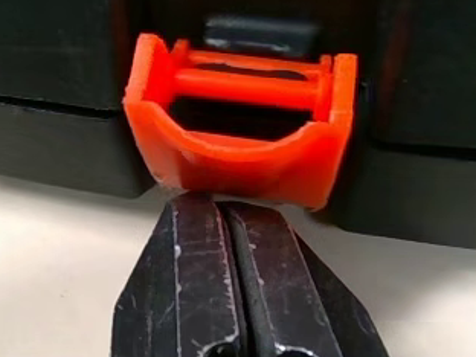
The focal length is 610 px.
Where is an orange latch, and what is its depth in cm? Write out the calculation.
Pixel: (292, 168)
Edges: (126, 110), (347, 133)
Size in pixels = √((347 - 126)² + (133 - 110)²) = 222 px
Real size ≈ 2.8 cm
Depth = focal length · real size / size in pixels = 610 · 2.8 / 222 = 7.7 cm
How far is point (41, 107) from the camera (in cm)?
9.3
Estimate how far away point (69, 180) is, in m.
0.114
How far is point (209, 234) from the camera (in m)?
0.079
